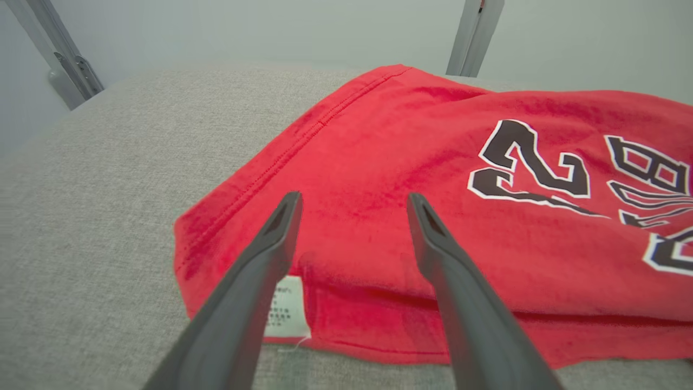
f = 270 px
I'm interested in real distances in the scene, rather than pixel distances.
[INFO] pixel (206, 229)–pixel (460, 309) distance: 5.4 in
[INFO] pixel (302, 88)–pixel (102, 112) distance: 8.2 in
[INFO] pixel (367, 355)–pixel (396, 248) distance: 2.0 in
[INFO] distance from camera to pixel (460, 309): 2.5 in
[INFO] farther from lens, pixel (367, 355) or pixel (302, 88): pixel (302, 88)
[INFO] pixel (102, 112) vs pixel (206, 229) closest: pixel (206, 229)
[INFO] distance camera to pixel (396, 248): 5.5 in
